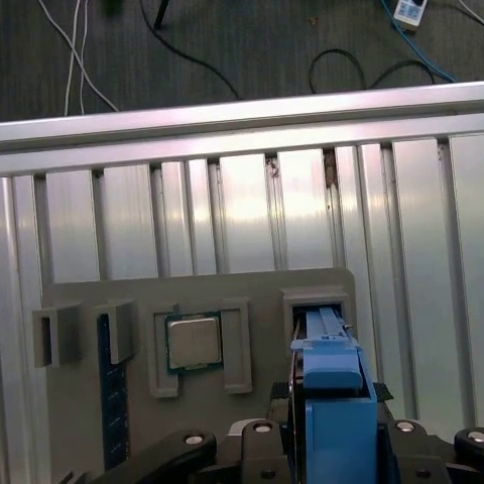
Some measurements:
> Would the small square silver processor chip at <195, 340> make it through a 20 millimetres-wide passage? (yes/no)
No.
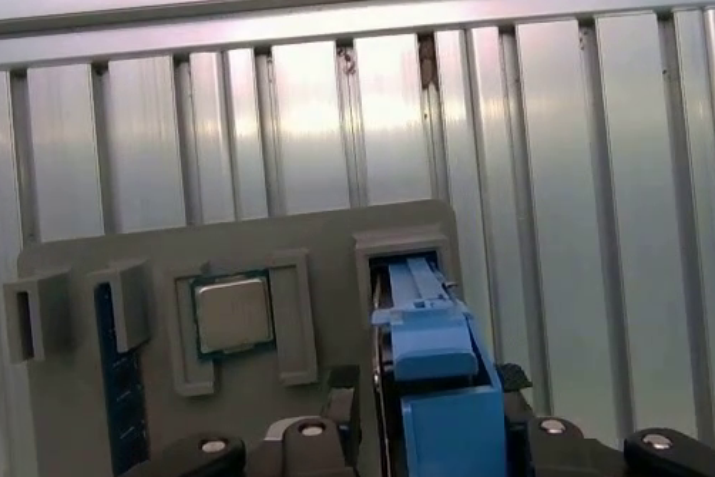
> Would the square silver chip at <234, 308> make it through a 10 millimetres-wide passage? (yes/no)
No.
